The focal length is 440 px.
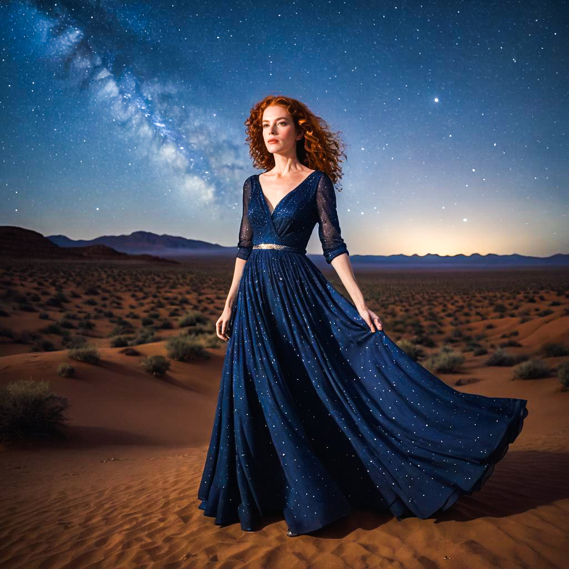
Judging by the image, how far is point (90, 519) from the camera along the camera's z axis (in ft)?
11.9

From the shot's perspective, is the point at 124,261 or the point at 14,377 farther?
the point at 124,261

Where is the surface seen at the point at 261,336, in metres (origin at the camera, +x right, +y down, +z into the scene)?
(-0.16, 0.35, 2.99)

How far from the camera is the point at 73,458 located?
599cm

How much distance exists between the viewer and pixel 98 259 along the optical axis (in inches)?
2980

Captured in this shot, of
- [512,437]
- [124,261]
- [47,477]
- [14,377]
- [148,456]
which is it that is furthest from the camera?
[124,261]

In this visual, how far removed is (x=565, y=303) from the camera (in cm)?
2909

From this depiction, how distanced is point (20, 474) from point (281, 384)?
13.7 ft

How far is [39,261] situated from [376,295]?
138ft

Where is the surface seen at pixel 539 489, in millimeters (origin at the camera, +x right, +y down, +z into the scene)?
(2089, 1683, 3607)

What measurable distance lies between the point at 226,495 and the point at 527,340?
56.9ft

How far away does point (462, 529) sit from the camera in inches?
110

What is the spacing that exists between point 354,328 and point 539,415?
686 centimetres

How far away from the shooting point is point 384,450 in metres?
2.75

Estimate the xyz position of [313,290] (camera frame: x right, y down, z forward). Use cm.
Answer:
(21, 4, 313)

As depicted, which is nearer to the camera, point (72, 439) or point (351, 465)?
point (351, 465)

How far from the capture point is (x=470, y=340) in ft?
60.9

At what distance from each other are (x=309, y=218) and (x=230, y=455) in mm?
1732

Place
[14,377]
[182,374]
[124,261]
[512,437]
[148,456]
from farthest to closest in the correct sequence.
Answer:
1. [124,261]
2. [182,374]
3. [14,377]
4. [148,456]
5. [512,437]

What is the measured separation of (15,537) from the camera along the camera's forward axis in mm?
3328

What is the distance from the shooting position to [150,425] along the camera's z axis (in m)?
7.98

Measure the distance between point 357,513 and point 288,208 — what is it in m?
2.13
